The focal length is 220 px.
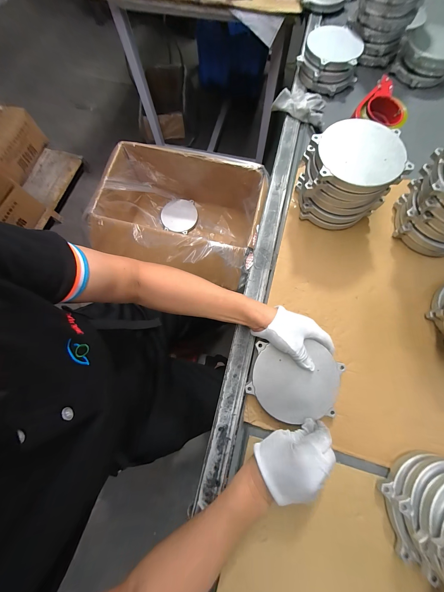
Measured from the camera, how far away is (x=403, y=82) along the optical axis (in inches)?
21.13

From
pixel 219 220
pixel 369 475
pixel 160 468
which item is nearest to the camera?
pixel 369 475

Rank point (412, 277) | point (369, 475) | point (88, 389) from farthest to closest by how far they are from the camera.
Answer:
point (412, 277) → point (369, 475) → point (88, 389)

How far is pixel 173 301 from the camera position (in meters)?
0.332

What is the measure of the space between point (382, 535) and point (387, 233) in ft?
1.597

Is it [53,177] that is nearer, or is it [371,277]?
[371,277]

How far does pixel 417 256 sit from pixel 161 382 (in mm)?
577

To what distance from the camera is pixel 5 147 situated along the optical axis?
45.35 inches

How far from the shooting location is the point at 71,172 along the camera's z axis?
1349 millimetres

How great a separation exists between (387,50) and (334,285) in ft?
2.180

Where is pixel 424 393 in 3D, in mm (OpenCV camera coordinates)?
(325, 154, 347)

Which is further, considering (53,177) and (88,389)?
(53,177)

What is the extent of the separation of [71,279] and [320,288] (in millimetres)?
387

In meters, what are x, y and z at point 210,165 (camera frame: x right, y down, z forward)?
(-0.033, -0.395, 0.639)

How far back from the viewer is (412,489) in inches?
11.31

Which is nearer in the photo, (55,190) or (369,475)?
(369,475)

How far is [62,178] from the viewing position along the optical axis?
1327 millimetres

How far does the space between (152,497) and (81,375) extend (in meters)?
1.058

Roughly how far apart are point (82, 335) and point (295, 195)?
463 mm

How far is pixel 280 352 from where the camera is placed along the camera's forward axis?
342mm

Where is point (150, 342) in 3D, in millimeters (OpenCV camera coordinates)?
(-161, 103, 495)

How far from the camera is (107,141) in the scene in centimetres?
152.7

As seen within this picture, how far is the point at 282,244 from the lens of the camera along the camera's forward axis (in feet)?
1.403
